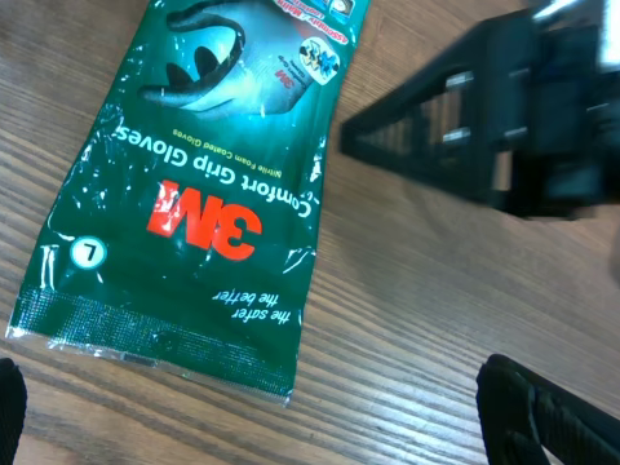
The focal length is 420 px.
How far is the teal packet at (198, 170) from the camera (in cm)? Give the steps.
Physical size ≈ 13.1 cm
Edge pixels: (85, 143), (319, 200)
Size in the image = sqrt((319 - 85)^2 + (200 - 143)^2) = 241 px
Depth = focal length * physical size / size in the image = 420 * 13.1 / 241 = 22.8 cm
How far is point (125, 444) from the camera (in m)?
0.196
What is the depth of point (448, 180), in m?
0.161
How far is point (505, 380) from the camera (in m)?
0.081
